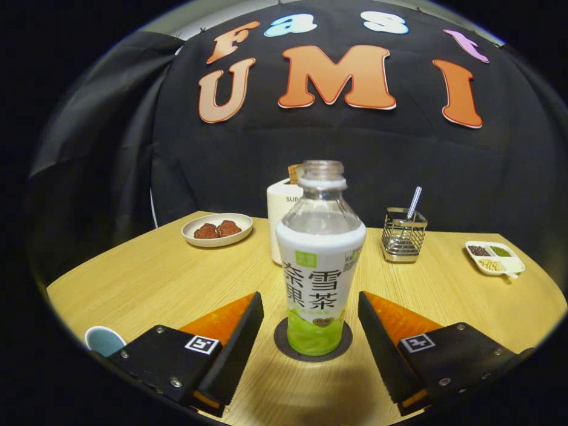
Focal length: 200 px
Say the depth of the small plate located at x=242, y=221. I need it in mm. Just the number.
513
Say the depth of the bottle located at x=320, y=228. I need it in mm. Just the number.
105
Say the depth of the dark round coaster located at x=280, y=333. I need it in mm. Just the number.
184
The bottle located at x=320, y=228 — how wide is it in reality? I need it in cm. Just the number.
4.6
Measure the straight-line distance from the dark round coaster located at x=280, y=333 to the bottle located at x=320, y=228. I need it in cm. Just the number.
16.8
